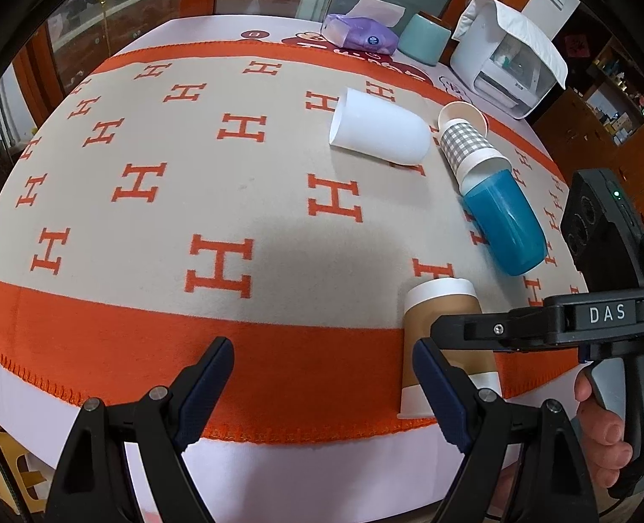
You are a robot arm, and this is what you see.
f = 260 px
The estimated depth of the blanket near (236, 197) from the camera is 195 mm.
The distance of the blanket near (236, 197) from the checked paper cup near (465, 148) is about 239 mm.
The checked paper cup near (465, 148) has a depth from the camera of 235 mm.
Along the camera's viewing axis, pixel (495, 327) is 103 mm out.
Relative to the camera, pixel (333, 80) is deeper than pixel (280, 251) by 121 mm.
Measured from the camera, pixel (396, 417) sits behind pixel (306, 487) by 32 mm.
